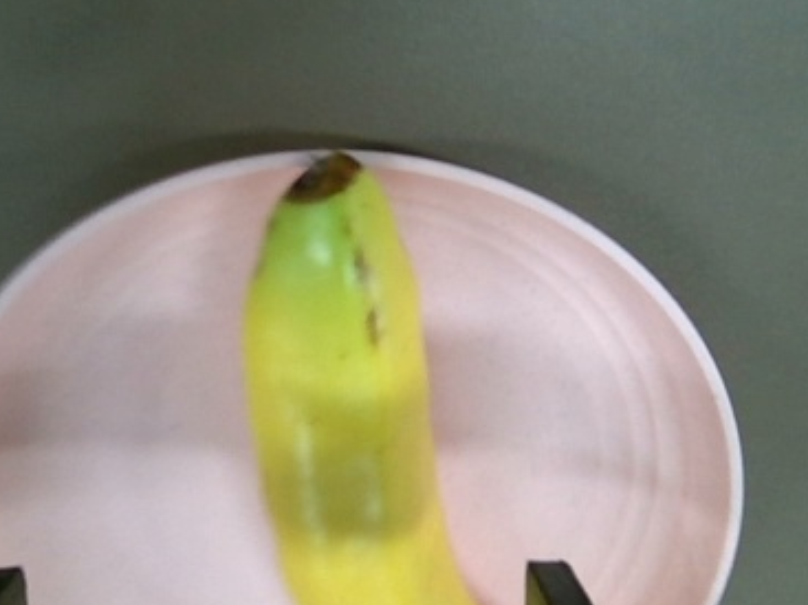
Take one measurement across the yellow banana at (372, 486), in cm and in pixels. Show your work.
True size ~ 3.9 cm
Edge pixels: (271, 516), (434, 469)
Apparent size = sqrt((434 - 271)**2 + (516 - 469)**2) = 170 px
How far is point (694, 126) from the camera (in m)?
0.200
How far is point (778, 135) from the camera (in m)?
0.201
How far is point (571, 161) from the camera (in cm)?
20.3
